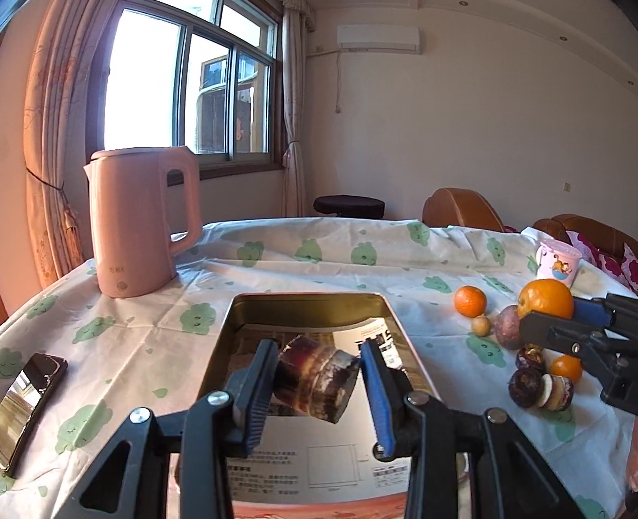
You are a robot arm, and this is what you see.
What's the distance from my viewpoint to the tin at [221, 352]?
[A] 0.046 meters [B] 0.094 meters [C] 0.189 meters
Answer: C
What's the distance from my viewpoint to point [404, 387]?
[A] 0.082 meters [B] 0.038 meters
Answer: A
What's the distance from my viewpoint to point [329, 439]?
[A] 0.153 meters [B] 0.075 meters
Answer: A
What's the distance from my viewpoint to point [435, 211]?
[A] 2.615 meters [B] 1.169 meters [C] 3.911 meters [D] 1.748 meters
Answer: D
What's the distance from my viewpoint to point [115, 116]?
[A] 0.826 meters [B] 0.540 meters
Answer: A
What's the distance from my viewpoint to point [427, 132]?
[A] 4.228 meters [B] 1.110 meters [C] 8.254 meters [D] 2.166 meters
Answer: D
